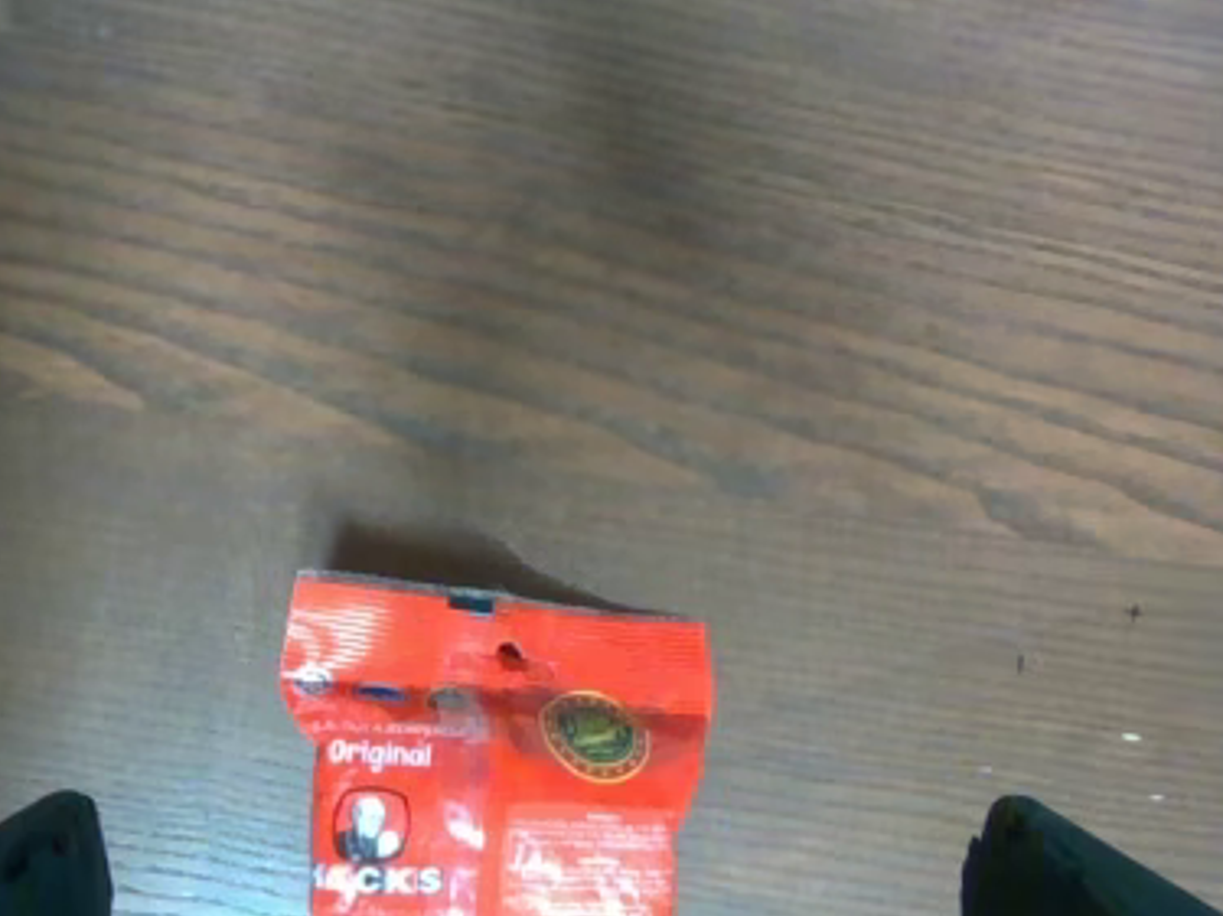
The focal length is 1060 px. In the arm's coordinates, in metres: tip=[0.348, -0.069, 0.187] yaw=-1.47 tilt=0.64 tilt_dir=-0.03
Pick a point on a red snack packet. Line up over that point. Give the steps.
Red snack packet: at (503, 718)
Going straight down, the gripper lands at: (459, 741)
Offset right in the image ≈ 0.011 m
Offset up in the image ≈ 0.005 m
Image right, in the arm's axes = (cos(yaw), sin(yaw)) = (cos(-1.47), sin(-1.47)) = (0.101, -0.995)
Image up, in the arm's axes = (-sin(yaw), cos(yaw)) = (0.995, 0.101)
Move = offset right × image right + offset up × image up = 0.011 × (0.101, -0.995) + 0.005 × (0.995, 0.101) = (0.006, -0.010) m
Target = tip + move = (0.348, -0.069) + (0.006, -0.010) = (0.354, -0.079) m
Length of the move = √(0.006² + (-0.010)²) = 0.012 m
Lined up before moving (within 0.02 m)? 0.012 < 0.02, so yes
